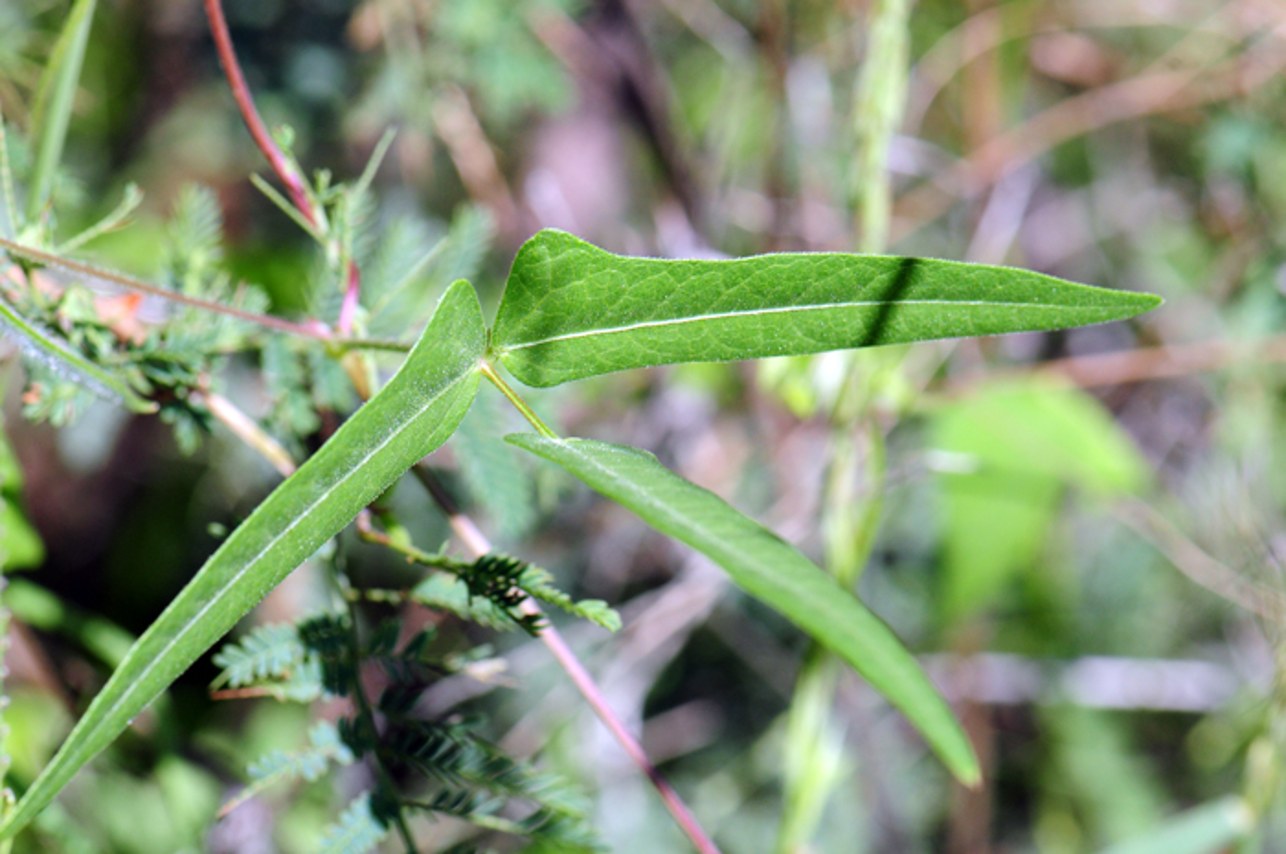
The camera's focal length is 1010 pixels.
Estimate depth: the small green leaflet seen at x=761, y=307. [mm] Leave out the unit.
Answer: 91
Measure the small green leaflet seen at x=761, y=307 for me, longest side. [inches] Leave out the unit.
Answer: 2.3
